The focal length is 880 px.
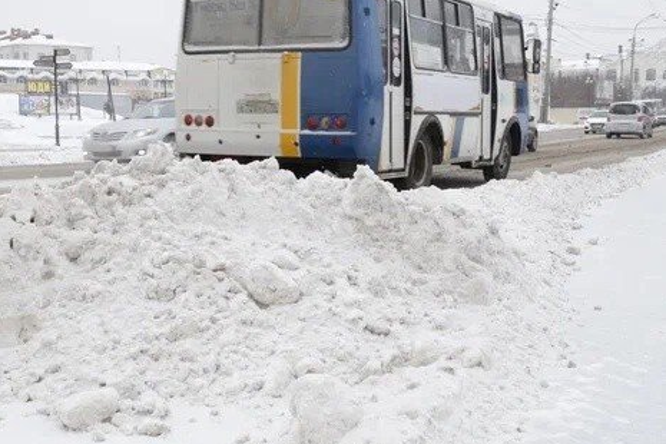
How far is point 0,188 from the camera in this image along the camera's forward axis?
14.1m

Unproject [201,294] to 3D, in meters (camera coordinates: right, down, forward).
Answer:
(-0.75, 0.41, 4.99)

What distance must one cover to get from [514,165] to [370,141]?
11.2 metres

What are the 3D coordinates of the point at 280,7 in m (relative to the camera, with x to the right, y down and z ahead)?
(-0.65, -2.60, 10.66)

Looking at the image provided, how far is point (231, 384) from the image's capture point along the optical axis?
14.3ft

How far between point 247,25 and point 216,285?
6.44 meters

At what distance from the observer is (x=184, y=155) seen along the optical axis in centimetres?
1142

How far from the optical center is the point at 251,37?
10.8m

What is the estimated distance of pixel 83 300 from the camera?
4994 millimetres

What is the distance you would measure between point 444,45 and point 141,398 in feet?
32.1

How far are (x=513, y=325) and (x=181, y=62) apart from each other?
6.86 m

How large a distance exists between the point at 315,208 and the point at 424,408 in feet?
9.43

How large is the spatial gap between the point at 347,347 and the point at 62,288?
170 centimetres

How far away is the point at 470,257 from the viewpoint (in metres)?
6.40

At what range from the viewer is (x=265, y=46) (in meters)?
10.7

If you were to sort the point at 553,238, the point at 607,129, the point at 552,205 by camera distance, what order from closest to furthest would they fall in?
the point at 553,238 → the point at 552,205 → the point at 607,129

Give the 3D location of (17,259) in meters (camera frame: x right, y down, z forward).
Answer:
(-1.84, 0.22, 5.10)

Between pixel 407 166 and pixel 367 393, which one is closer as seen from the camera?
pixel 367 393

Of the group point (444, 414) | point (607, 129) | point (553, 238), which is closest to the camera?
point (444, 414)

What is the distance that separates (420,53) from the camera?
1204 cm

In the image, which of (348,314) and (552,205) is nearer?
(348,314)

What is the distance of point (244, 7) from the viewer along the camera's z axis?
10.8 metres
